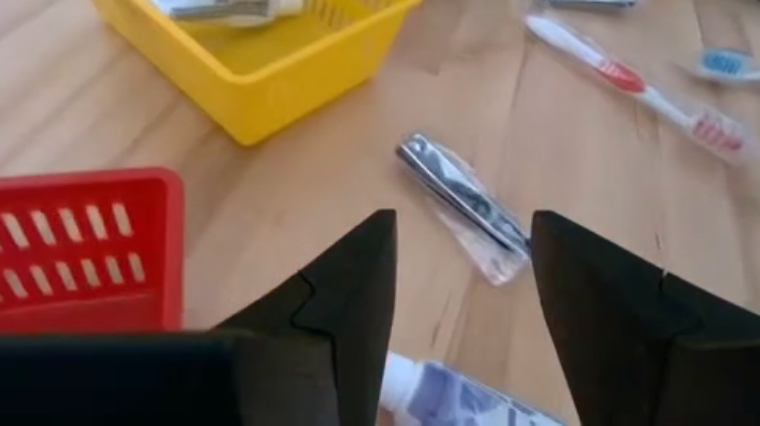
> With x increasing to the right across the image, is the x-coordinate of the red toothbrush @ x=636, y=86 greater than that of the silvery tube @ x=461, y=188?
a: yes
b: no
a
> If the gripper moved a little to the left in this view, would it get closer to the red toothbrush @ x=636, y=86?
a: yes
b: no
b
> Calling sorted(objects, key=lambda o: o.y) on pixel coordinates with y pointing down, which is first, the red toothbrush @ x=636, y=86 or the silvery tube @ x=461, y=188?
a: the silvery tube
b: the red toothbrush
b
